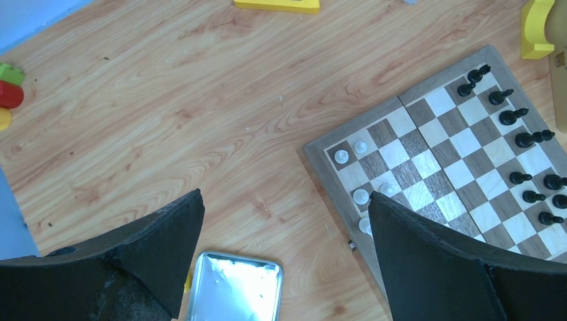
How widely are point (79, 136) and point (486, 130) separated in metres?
0.578

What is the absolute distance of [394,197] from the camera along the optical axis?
37.0cm

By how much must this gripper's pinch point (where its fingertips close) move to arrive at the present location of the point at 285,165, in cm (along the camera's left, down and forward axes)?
(0.4, -1.4, 26.0)

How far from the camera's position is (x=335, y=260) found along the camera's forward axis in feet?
1.285

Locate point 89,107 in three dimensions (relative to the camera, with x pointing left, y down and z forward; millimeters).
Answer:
(306, -86, 439)

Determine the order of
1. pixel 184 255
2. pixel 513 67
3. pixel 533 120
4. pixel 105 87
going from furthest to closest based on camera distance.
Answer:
pixel 105 87, pixel 513 67, pixel 533 120, pixel 184 255

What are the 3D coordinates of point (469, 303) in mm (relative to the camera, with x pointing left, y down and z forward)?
(-43, 33, 68)

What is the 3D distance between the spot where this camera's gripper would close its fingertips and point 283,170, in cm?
25.9

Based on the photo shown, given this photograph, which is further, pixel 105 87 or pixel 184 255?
pixel 105 87

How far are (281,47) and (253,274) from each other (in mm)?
327

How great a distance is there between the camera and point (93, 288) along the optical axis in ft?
0.210

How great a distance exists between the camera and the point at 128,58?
44.2 cm

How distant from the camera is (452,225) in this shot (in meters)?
0.361

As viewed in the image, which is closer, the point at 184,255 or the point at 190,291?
the point at 184,255

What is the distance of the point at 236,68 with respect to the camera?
0.428 metres

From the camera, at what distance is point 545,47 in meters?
0.373

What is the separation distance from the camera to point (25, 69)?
1.483 ft

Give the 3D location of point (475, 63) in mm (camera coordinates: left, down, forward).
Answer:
(-246, -132, 378)

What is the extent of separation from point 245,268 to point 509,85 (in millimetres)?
425

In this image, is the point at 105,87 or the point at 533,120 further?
the point at 105,87

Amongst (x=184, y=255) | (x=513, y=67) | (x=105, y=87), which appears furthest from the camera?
(x=105, y=87)

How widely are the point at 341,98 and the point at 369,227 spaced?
0.182 meters

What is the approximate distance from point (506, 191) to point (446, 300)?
0.365 meters

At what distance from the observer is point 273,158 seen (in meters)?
0.411

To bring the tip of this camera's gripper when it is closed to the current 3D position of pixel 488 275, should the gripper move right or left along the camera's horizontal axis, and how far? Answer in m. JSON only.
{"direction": "right", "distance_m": 0.045}

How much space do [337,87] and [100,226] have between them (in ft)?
1.311

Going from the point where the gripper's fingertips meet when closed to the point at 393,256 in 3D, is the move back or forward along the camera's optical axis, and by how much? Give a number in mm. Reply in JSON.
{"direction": "back", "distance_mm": 34}
